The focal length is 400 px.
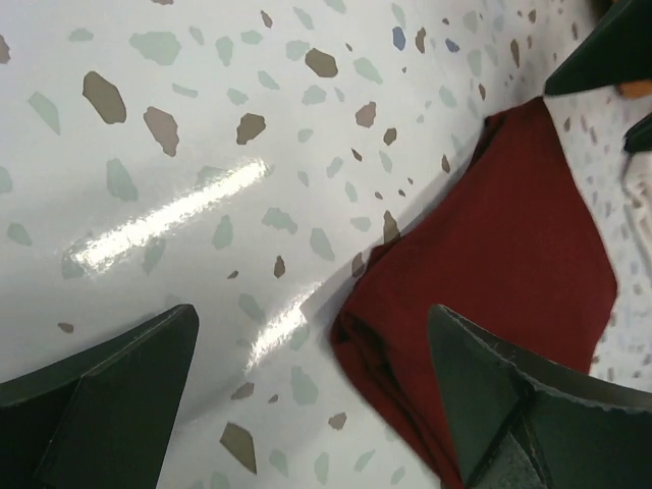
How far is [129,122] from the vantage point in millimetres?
157

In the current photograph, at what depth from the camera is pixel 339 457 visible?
20.1cm

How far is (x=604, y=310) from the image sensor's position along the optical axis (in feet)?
1.190

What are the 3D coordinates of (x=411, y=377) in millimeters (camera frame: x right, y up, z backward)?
(43, -70, -215)

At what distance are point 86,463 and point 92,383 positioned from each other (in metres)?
0.016

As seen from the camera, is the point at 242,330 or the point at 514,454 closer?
the point at 514,454

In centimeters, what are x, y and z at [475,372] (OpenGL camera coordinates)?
(3.6, -3.2, -10.1)

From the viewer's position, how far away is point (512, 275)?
0.283 meters

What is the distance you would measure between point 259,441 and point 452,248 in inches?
6.12

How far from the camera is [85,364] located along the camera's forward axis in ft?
0.292

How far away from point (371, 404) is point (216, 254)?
0.117 meters

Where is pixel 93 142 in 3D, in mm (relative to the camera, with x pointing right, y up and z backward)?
(-91, 40, -149)

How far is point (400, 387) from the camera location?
0.704ft

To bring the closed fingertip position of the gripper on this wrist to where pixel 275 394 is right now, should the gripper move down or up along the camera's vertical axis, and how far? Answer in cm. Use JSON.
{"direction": "down", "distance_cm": 4.4}

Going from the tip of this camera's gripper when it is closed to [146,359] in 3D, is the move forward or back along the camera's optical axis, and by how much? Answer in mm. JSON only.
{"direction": "back", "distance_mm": 42}

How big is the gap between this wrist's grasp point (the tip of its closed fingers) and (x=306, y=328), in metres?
0.051

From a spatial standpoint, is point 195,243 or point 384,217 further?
point 384,217

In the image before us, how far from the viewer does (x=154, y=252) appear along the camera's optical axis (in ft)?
0.520

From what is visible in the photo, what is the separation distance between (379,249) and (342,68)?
105mm

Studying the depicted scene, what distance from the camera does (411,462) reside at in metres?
0.229

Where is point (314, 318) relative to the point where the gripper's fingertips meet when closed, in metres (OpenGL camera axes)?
(-0.001, -0.011, -0.051)

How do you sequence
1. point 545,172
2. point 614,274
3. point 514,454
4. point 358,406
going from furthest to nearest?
1. point 614,274
2. point 545,172
3. point 358,406
4. point 514,454

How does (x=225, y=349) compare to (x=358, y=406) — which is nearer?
(x=225, y=349)

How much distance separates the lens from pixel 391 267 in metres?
0.218

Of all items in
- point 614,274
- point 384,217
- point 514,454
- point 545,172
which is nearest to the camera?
point 514,454

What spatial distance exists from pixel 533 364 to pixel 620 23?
29.6 cm

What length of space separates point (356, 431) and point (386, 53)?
0.731ft
